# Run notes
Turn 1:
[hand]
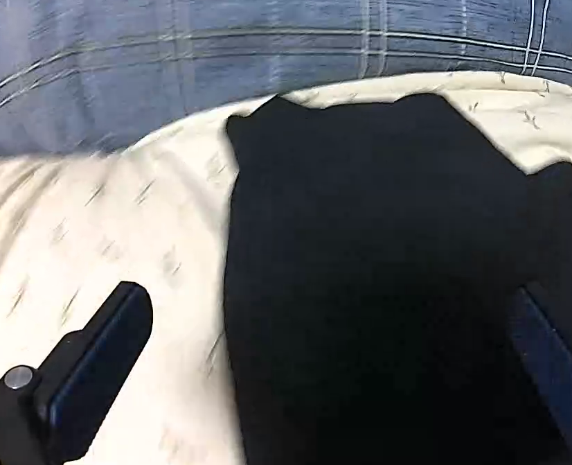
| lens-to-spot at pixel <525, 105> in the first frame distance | 30.9 centimetres. |
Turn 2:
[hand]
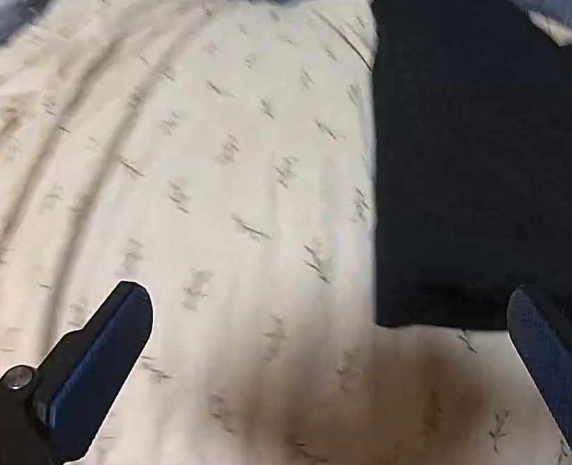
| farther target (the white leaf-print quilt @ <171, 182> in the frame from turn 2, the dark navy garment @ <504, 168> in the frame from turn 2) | The white leaf-print quilt. |
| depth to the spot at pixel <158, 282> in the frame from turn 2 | 25.6 centimetres. |
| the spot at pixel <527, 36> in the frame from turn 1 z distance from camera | 30.4 centimetres. |
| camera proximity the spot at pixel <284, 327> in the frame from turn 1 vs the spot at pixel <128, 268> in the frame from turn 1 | The spot at pixel <284, 327> in the frame from turn 1. |
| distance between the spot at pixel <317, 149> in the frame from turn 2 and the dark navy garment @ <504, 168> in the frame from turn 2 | 13.8 centimetres. |
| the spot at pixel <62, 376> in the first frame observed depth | 7.6 centimetres. |
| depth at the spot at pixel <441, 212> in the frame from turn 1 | 19.7 centimetres. |
